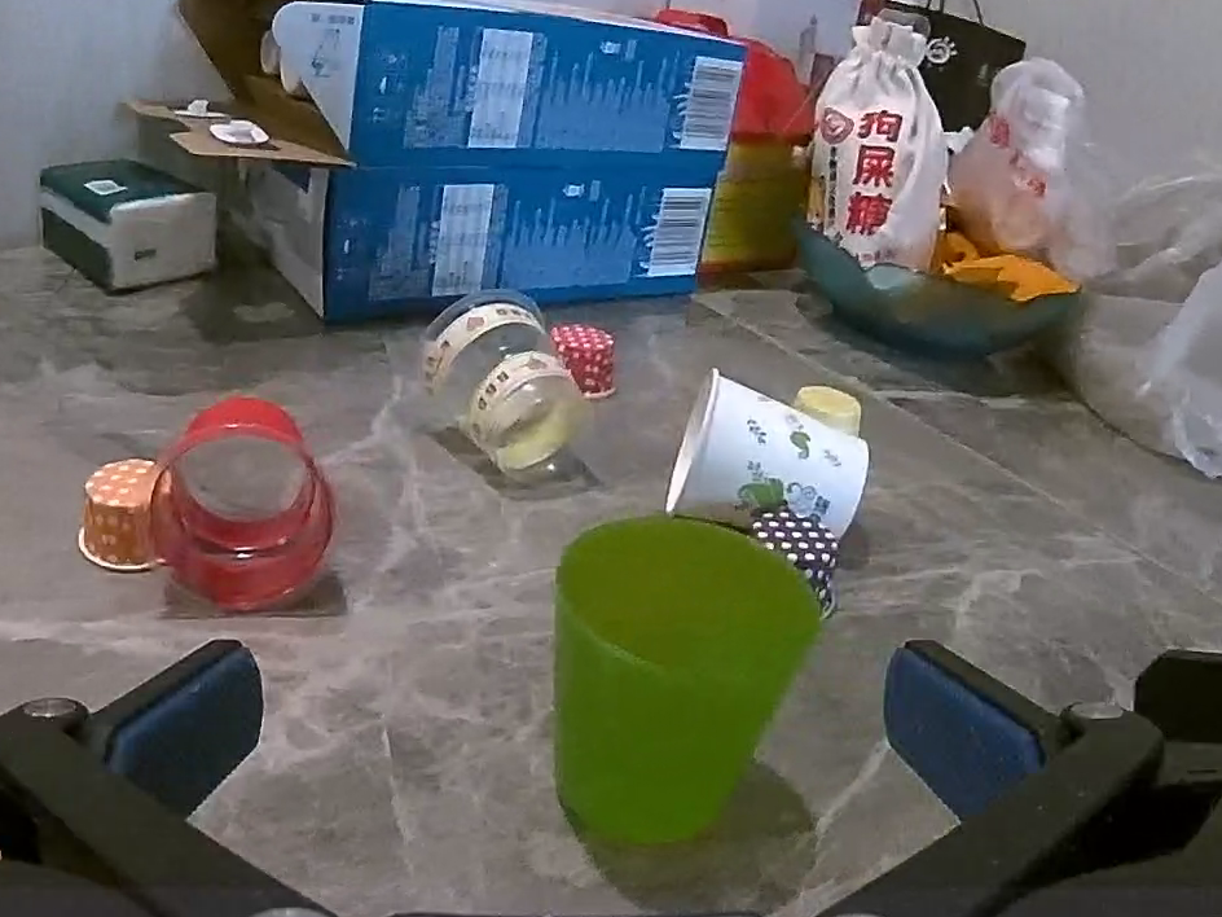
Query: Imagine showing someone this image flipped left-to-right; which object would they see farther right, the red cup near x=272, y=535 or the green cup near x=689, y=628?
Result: the red cup
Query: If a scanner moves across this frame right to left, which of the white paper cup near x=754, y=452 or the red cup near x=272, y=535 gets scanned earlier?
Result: the white paper cup
